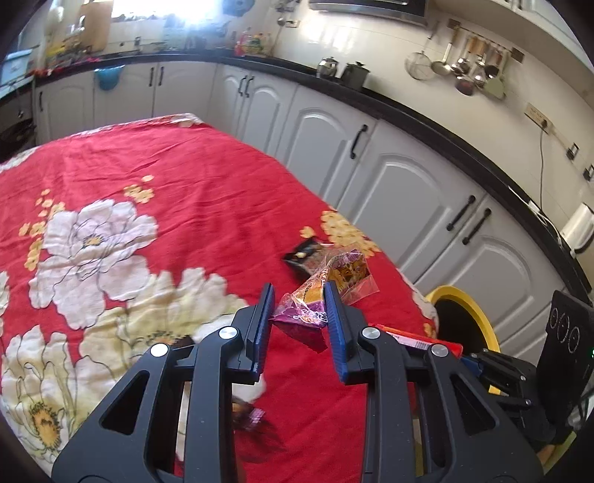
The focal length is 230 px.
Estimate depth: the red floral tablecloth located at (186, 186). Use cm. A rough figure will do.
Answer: That's 28cm.
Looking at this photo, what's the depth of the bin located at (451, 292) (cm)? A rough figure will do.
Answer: It's roughly 37cm from the lens.
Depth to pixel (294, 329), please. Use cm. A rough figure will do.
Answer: The depth is 11cm.
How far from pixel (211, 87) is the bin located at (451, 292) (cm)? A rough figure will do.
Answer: Around 166cm.
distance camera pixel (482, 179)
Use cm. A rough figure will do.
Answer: It's roughly 43cm from the lens.
